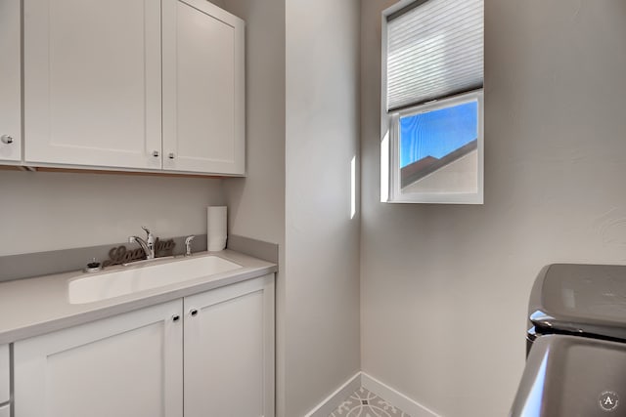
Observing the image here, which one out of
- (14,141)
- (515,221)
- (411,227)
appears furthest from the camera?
(411,227)

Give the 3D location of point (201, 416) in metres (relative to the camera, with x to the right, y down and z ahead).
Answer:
(-0.47, 0.87, 1.14)

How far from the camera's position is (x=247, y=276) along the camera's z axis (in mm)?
1274

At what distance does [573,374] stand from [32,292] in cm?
156

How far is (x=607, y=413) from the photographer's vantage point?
342mm

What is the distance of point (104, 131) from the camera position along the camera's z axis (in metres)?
1.12

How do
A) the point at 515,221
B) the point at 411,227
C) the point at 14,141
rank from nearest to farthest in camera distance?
the point at 14,141 < the point at 515,221 < the point at 411,227

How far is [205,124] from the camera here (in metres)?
1.42

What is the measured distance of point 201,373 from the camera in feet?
3.72

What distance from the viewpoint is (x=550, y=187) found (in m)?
1.09

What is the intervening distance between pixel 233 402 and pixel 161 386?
0.38m

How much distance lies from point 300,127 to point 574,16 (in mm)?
1171

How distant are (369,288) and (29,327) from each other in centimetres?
155

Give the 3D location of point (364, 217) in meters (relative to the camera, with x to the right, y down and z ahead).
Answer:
(0.34, 0.06, 1.79)

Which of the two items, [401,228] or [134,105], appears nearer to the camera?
[134,105]

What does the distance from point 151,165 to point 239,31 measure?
916 millimetres

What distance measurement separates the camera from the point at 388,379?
5.51 ft

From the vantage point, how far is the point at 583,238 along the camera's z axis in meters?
1.02

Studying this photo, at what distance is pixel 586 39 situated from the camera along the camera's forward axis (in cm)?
101

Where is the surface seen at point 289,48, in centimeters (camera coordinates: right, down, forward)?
(-12, -81, 136)

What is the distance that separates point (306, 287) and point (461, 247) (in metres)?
0.82

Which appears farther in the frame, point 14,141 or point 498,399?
point 498,399

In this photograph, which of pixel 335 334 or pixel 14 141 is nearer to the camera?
pixel 14 141
